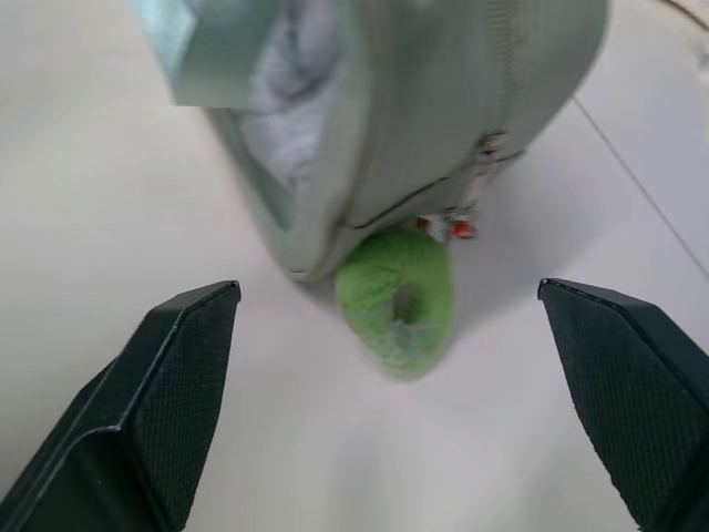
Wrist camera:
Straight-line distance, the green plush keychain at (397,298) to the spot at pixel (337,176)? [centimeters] They're about 7.7 centimeters apart.
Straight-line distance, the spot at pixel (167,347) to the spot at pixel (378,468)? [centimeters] They're about 13.9 centimeters apart.
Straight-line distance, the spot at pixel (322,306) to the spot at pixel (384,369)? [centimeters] They're about 4.1 centimeters apart.
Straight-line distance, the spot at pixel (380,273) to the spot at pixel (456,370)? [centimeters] They're about 6.4 centimeters apart.
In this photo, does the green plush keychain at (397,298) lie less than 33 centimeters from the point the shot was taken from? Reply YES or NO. YES
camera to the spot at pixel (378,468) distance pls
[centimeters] Roughly 17.9 centimeters.
